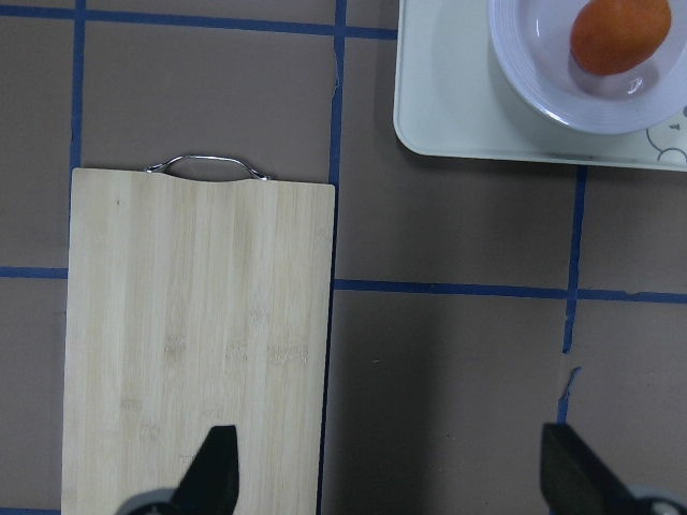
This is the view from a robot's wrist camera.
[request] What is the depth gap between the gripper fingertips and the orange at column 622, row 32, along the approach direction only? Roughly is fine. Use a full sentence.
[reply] The approach-axis offset between the TCP and the orange at column 622, row 32 is 10 in.
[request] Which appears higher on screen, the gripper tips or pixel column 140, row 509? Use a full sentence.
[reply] In the picture, the gripper tips appear higher than pixel column 140, row 509.
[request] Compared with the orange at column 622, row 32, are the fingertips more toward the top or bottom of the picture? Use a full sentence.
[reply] The fingertips are nearer the bottom of the picture than the orange at column 622, row 32.
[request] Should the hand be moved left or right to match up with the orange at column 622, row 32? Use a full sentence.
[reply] With the gripper as reference, the orange at column 622, row 32 sits to the right.
